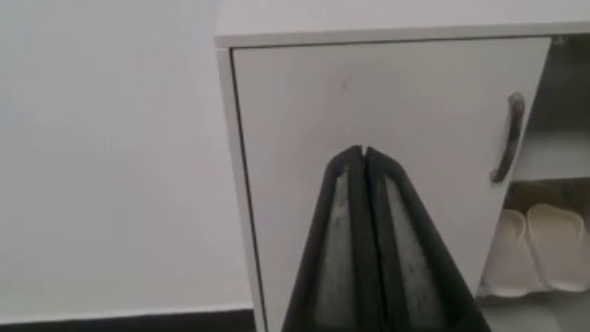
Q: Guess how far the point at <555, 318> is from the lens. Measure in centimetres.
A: 84.6 centimetres
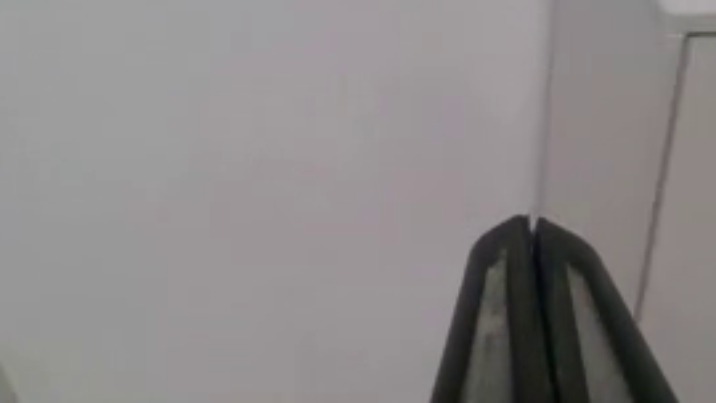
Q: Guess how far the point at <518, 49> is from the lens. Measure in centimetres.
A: 65.5 centimetres
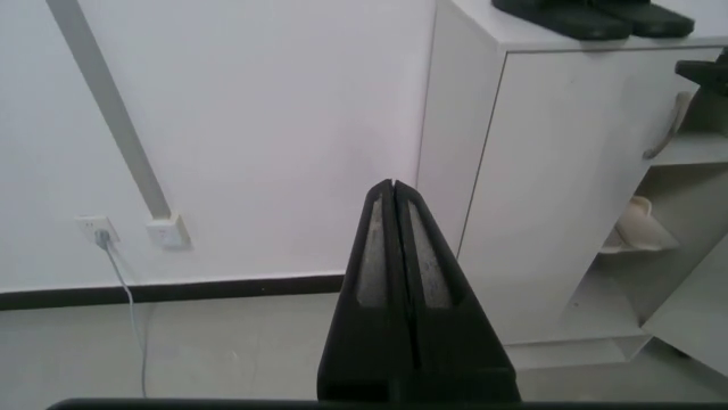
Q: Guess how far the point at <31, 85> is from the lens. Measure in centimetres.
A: 61.2 centimetres
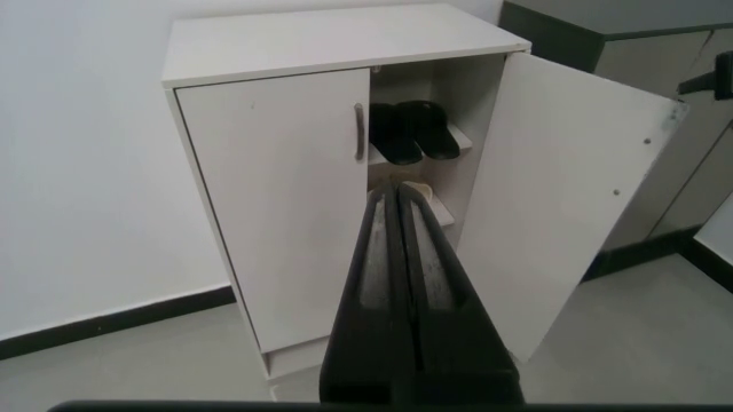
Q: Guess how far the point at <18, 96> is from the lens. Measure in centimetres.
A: 59.9 centimetres
